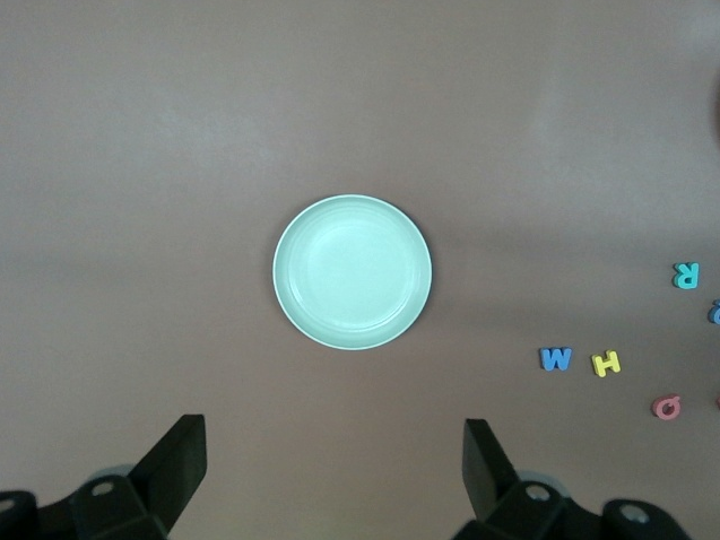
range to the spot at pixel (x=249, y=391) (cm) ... 61.0
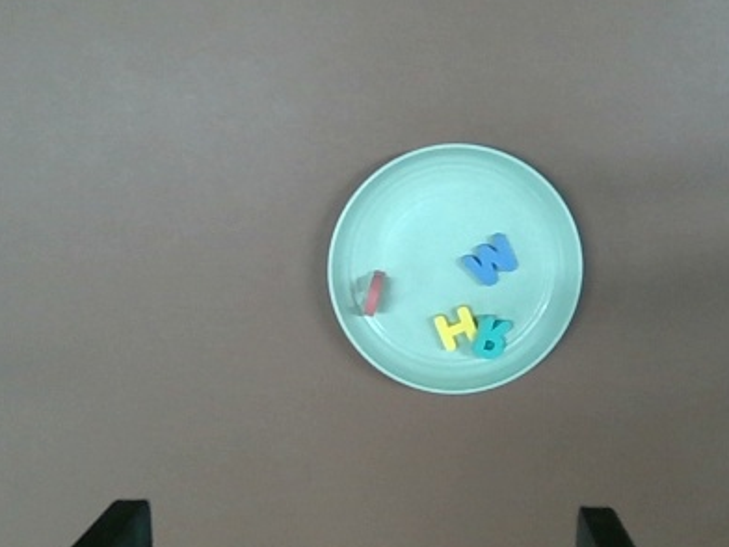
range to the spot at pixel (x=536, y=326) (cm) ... 58.0
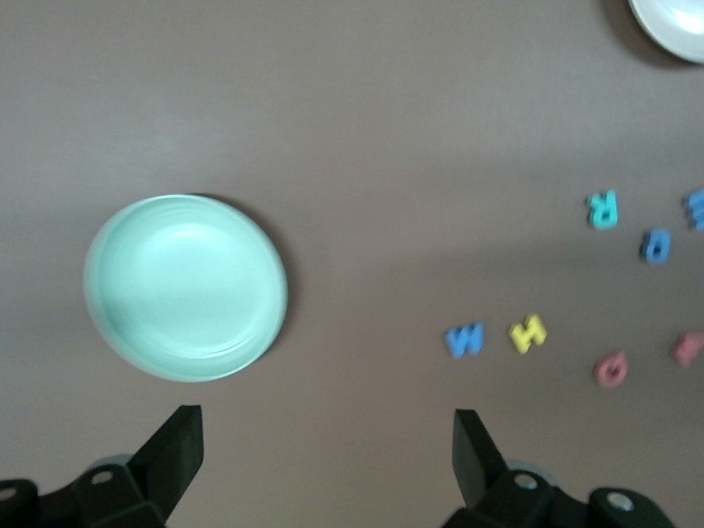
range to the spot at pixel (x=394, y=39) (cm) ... 40.4
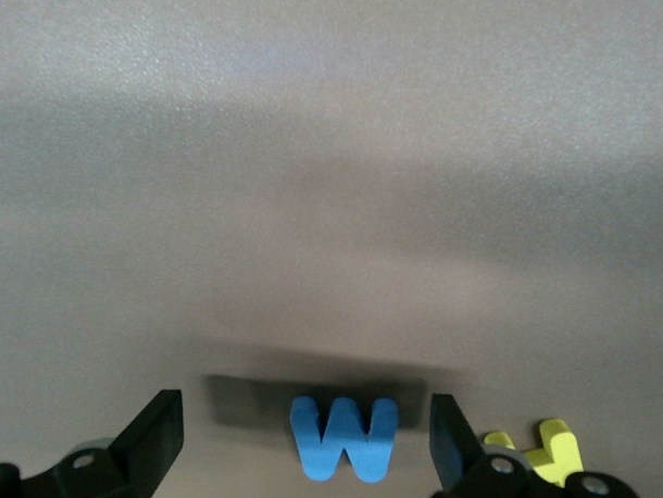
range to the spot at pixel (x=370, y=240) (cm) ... 13.7
